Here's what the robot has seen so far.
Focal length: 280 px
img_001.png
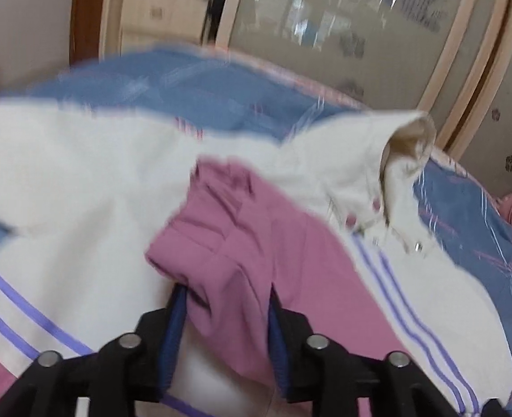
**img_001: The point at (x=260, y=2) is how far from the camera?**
approximately 30.4 in

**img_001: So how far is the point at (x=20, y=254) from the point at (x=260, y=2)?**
approximately 39.6 in

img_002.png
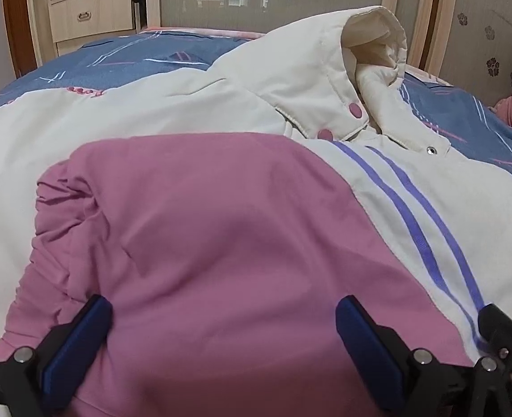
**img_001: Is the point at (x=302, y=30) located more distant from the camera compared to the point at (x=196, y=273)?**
yes

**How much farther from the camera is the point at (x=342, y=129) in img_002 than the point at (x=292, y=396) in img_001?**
6.1 in

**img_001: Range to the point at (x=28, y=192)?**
approximately 6.6 in

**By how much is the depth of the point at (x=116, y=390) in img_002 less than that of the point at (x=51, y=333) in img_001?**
1.7 in

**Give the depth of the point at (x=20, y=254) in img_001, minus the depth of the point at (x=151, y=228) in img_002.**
1.2 in

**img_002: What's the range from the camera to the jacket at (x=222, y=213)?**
approximately 4.2 in

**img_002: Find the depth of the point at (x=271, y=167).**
approximately 4.8 in

